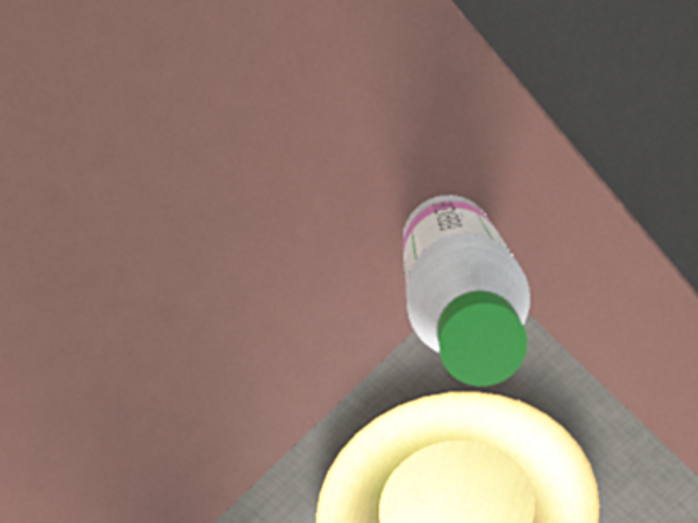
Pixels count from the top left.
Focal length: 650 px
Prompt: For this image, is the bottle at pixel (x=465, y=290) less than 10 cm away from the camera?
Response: no

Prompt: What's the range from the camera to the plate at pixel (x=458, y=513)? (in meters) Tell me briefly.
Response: The plate at pixel (x=458, y=513) has a depth from the camera of 0.392 m.

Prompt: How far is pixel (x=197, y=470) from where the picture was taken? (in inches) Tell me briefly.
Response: Pixel (x=197, y=470) appears at a camera distance of 15.6 in.

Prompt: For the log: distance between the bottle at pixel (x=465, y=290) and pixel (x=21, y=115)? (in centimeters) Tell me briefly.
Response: The distance separating the bottle at pixel (x=465, y=290) and pixel (x=21, y=115) is roughly 24.8 cm.

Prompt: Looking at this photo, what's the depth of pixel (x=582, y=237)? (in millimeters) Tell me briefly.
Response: In this image, the depth of pixel (x=582, y=237) is roughly 343 mm.

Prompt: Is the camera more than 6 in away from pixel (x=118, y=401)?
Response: yes

